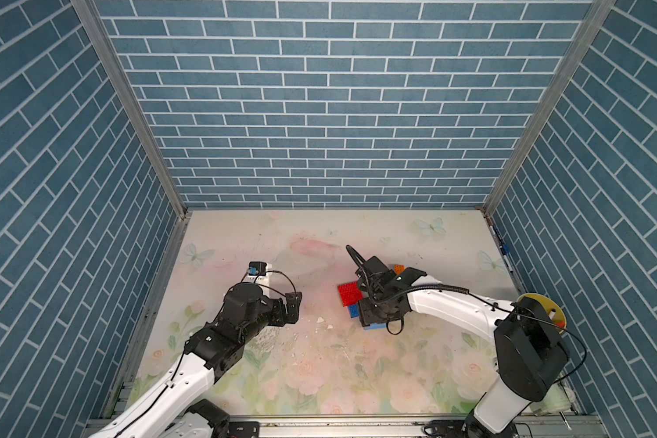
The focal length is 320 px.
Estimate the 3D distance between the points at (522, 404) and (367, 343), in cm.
42.8
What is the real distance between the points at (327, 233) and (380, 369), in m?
0.49
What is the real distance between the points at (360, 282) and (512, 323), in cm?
31.8
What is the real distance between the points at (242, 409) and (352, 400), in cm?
27.4
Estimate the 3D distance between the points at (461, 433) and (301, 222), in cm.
79.3
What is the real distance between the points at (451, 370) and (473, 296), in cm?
41.3
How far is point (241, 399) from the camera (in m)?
0.81
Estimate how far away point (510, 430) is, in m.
0.76
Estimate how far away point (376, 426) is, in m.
0.78
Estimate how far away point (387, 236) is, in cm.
115.4
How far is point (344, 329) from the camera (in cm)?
93.2
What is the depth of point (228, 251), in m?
1.11
